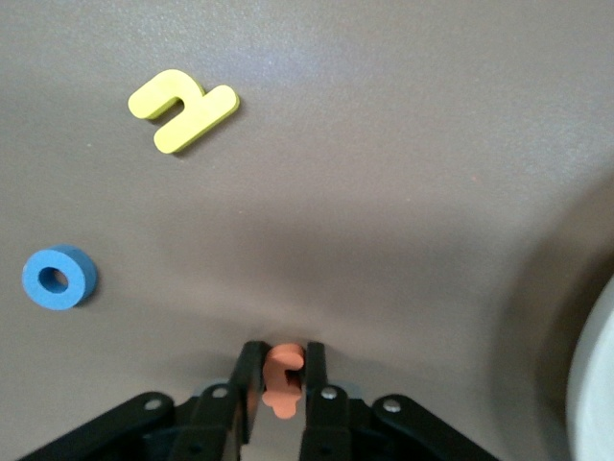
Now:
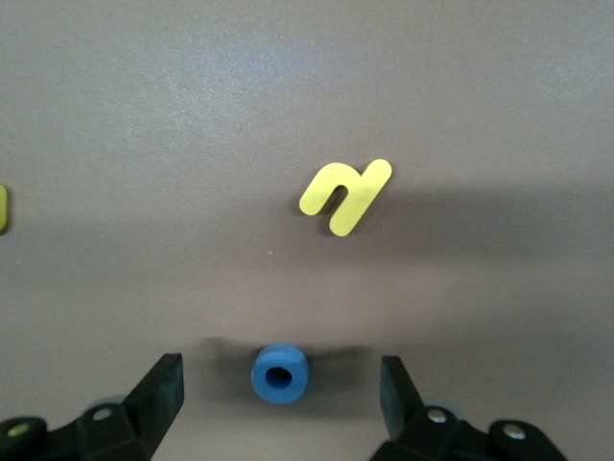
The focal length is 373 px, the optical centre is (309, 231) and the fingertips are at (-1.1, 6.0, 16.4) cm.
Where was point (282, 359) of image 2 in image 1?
[63, 262]
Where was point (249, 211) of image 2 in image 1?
[77, 91]
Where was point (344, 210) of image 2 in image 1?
[174, 126]
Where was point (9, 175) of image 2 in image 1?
out of view
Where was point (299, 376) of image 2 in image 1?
[78, 284]
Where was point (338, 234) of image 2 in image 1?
[161, 150]
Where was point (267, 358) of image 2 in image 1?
[46, 256]
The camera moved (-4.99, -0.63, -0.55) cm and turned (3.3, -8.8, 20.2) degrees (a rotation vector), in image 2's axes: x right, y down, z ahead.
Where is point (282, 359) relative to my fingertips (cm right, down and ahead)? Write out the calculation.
Same point in image 1: (63, 262)
Lens distortion: small
Corrected for the turn = (63, 262) rotated by (-3.3, 8.8, -20.2) degrees = (162, 348)
Disparity in x = 162 - 282 = -120 px
Pixels from centre = 162 - 309 = -147 px
Depth = (focal length * move right - pixels from centre * move ahead) / disparity = (373 * (-4.99) - (-147) * (-0.55)) / (-120) = (-1861.27 - 80.85) / (-120) = -1942.12 / (-120) = 16.2 cm
Right of the camera = (x - centre x) * depth / focal length = (282 - 309) * 16.2 / 373 = -1.2 cm
Down from the camera = (y - centre y) * depth / focal length = (359 - 231) * 16.2 / 373 = 5.6 cm
From the fingertips = (right, down, depth) - fingertips = (-1.2, 5.6, 16.2) - (-1.1, 6.0, 16.4) = (-0.1, -0.4, -0.2) cm
Between the fingers? yes
